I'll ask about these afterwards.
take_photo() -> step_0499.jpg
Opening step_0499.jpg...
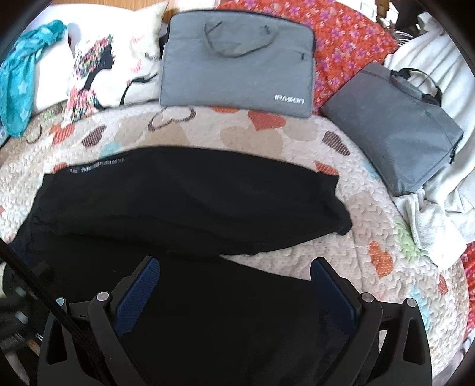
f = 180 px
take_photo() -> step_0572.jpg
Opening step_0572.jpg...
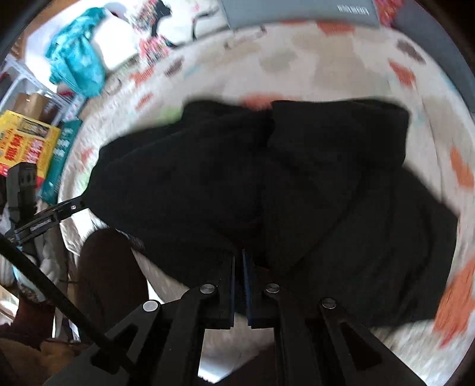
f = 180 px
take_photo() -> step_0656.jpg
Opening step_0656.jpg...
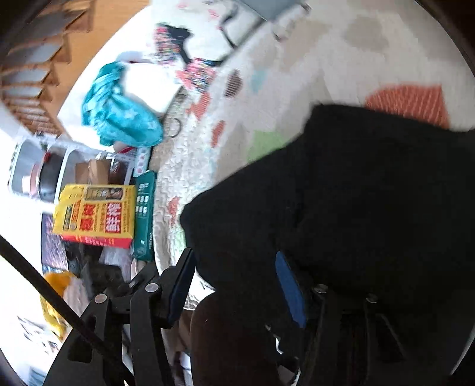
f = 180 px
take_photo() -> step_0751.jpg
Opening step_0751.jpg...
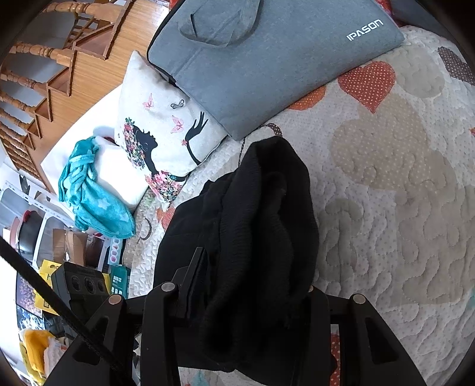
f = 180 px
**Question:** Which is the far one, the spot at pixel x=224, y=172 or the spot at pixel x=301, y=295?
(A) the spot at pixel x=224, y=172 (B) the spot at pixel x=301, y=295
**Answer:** (A)

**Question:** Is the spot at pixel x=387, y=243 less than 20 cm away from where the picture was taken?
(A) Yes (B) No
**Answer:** (A)

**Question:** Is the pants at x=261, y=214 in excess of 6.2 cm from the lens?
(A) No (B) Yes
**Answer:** (B)

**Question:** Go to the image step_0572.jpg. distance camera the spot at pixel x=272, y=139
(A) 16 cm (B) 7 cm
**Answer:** (A)

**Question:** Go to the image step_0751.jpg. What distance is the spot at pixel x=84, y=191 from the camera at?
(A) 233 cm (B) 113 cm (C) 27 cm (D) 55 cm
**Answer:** (D)

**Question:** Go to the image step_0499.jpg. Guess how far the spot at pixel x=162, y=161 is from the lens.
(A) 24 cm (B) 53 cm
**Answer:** (A)

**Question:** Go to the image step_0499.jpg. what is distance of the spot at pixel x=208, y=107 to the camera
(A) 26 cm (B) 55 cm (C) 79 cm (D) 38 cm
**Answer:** (D)

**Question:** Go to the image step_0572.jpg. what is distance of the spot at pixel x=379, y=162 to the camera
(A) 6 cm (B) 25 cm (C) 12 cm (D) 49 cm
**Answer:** (C)

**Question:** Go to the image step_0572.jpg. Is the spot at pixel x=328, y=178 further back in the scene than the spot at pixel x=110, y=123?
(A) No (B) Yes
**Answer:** (A)

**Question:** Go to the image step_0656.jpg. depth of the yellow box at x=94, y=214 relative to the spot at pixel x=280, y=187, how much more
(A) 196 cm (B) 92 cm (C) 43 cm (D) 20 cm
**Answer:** (C)

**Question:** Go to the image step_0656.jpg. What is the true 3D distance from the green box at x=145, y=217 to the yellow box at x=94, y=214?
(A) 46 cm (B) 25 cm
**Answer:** (B)

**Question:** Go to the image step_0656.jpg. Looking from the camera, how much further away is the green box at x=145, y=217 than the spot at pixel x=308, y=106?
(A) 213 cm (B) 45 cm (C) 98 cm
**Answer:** (B)

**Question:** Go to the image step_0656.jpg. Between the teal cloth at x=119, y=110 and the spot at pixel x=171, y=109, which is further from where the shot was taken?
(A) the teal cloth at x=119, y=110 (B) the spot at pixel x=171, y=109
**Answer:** (B)

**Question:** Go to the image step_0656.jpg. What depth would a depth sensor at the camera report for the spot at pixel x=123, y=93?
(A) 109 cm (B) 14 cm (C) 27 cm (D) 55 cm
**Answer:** (D)

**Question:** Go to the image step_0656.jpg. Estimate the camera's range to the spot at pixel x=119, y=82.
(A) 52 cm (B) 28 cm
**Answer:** (A)

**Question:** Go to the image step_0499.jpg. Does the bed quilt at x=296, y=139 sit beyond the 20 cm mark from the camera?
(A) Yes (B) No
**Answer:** (A)

